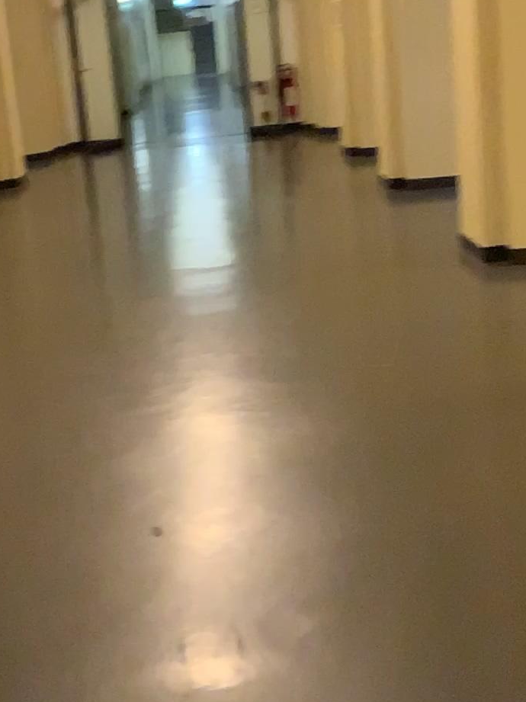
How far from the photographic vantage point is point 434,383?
15.0ft

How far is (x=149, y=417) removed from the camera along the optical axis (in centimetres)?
450

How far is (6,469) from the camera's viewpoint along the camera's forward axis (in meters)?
4.11

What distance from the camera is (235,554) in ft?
10.9

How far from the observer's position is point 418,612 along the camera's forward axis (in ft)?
9.58

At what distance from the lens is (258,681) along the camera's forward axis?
8.80ft

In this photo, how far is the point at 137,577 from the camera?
10.6 feet

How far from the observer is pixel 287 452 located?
4.05 m
